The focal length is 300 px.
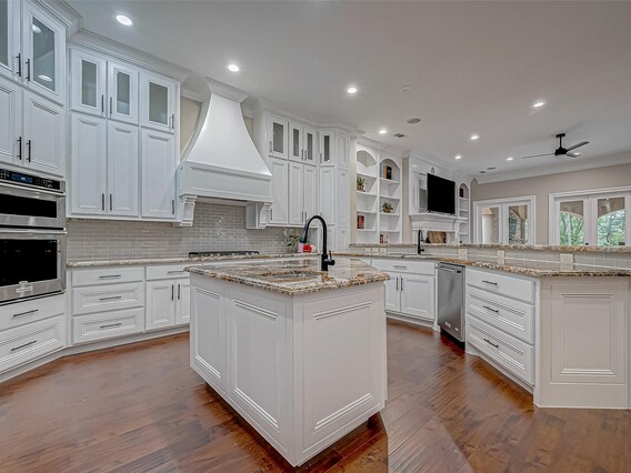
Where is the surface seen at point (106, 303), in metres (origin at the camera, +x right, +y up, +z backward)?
(-2.08, -0.67, -2.96)

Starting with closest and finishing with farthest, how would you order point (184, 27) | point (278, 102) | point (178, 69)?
point (184, 27) → point (178, 69) → point (278, 102)

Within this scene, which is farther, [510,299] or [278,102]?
[278,102]

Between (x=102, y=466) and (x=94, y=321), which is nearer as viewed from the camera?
(x=102, y=466)

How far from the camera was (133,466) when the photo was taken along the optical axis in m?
1.44

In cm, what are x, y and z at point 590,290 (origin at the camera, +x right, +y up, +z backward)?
(179, -35, -200)

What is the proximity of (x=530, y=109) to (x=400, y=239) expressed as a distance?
3255 mm

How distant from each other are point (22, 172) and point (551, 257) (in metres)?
4.24

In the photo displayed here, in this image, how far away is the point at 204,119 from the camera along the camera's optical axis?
12.7ft

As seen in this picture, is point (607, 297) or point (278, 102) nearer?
point (607, 297)

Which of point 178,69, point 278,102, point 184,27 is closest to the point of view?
point 184,27

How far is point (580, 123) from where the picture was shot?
201 inches

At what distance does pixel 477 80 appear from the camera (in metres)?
3.73

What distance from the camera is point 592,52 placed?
10.4 ft

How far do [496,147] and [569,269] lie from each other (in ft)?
16.8

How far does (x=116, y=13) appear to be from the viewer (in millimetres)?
2654

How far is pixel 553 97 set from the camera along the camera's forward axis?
415 centimetres

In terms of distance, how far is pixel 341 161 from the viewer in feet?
17.2

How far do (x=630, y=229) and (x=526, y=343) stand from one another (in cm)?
717

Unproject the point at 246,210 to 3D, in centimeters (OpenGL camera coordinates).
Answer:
(-107, 40, -460)

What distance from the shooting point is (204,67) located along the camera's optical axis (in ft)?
11.4

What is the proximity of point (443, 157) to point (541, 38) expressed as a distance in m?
4.41

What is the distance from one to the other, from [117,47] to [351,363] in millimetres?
3782
